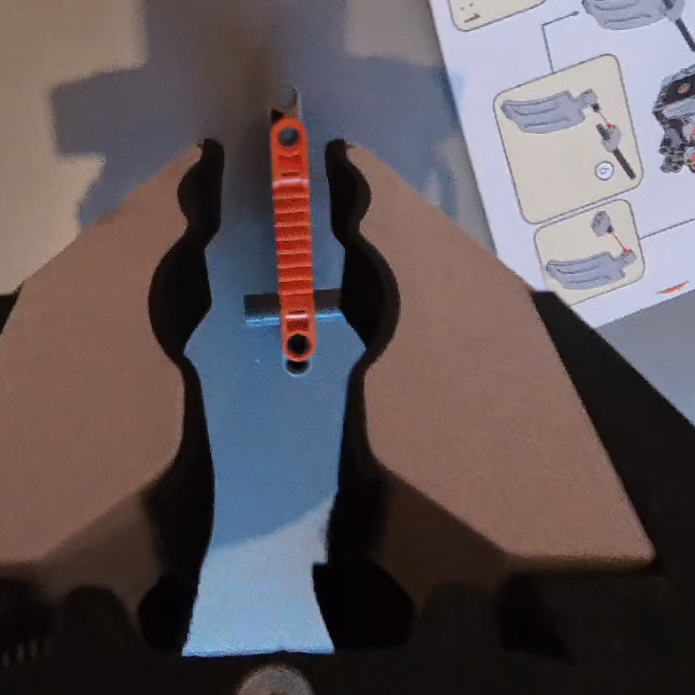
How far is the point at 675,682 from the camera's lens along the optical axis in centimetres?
6.4

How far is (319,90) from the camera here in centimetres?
16.6

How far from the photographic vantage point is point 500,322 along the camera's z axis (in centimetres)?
9.3

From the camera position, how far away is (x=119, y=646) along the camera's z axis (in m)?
0.061

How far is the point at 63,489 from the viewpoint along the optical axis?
0.234 feet

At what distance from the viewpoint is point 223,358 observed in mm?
191

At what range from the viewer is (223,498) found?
0.209 m
